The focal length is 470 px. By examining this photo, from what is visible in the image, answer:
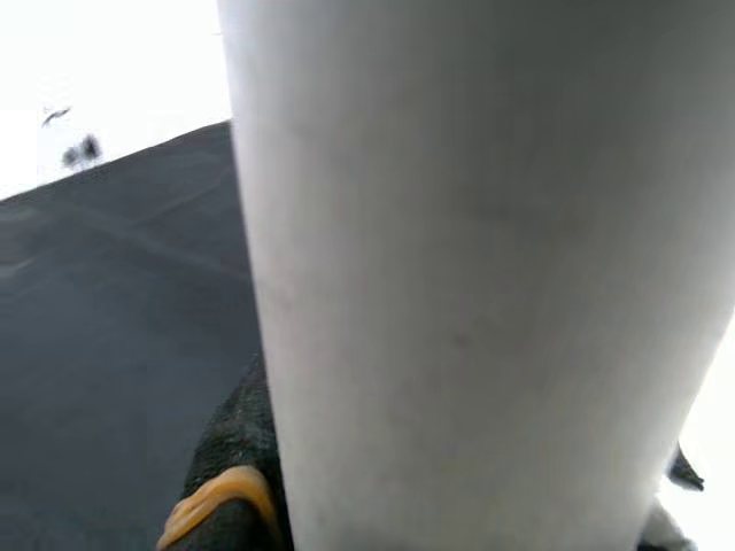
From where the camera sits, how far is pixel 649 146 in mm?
39

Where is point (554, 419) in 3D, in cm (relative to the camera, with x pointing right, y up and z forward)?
(2.0, -1.6, 5.0)

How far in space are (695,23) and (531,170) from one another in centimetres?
1.6

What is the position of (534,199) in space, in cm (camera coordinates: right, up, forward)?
(1.4, 0.6, 4.0)

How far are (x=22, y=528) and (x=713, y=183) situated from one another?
279 mm

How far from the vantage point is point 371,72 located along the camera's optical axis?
1.56 inches

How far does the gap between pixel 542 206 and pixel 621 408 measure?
0.026 metres

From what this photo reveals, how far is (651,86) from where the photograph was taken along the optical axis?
0.123 feet

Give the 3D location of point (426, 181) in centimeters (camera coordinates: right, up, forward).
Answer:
(0.5, 0.8, 4.1)

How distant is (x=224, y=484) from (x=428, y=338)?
1.40 inches

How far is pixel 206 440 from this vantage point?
68mm

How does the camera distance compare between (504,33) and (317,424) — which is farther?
(317,424)

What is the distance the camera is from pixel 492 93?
38 mm

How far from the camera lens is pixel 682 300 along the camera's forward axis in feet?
0.155

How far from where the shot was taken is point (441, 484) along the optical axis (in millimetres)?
54

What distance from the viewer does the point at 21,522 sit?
21.1 centimetres

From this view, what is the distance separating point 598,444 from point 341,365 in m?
0.030

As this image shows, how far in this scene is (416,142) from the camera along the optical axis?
4.0 cm

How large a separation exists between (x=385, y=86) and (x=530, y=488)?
0.047 m
